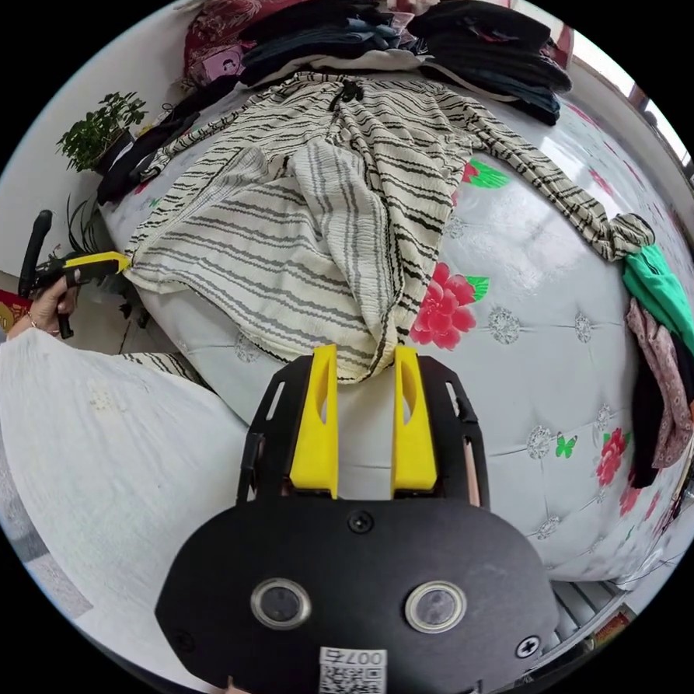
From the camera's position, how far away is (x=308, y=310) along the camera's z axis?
0.177 metres

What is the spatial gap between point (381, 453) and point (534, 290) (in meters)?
0.202

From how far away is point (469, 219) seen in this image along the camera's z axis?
173 millimetres

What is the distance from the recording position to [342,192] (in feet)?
0.572

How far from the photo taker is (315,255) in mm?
179

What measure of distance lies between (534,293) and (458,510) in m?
0.207

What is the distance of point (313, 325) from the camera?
17.3 centimetres

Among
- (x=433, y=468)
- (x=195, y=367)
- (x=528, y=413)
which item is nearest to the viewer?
(x=433, y=468)

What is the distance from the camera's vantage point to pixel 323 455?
0.065m

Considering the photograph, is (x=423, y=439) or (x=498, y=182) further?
(x=498, y=182)

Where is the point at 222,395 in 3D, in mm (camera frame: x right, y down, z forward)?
(-115, 44, 179)

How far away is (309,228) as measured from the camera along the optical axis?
18.8 centimetres

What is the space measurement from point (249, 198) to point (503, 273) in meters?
0.285

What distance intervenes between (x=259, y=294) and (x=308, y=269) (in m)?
0.050

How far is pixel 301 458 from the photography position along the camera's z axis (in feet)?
0.212

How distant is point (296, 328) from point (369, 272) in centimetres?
7.4

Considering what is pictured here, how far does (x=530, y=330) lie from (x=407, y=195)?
0.538 ft

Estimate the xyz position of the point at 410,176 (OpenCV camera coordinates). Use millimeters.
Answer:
(59, -162, 166)

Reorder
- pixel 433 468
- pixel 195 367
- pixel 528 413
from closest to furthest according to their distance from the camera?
pixel 433 468
pixel 528 413
pixel 195 367

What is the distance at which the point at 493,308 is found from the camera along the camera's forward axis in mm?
159

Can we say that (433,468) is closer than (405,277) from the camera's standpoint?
Yes

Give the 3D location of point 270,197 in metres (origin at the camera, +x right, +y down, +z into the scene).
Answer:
(-0.088, -0.169, 0.206)
